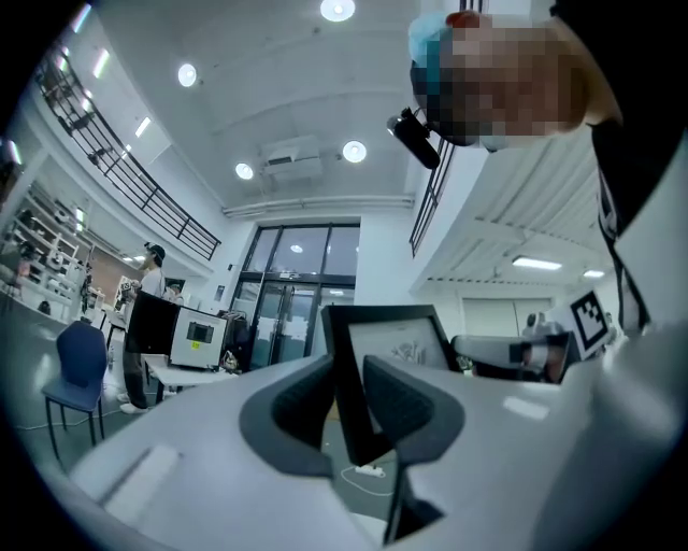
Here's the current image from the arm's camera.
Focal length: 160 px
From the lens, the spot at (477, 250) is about 222.3 cm away.
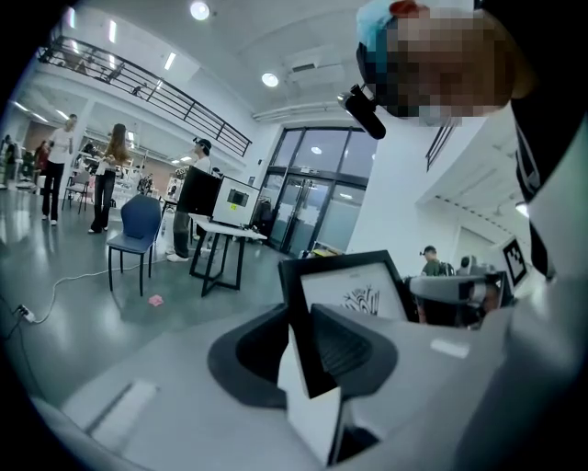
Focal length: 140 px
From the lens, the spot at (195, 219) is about 120.3 cm away.
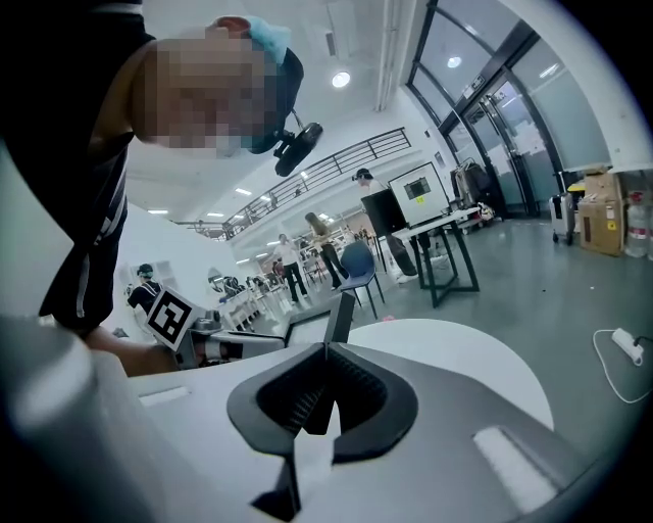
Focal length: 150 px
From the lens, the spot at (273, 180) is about 587.1 cm away.
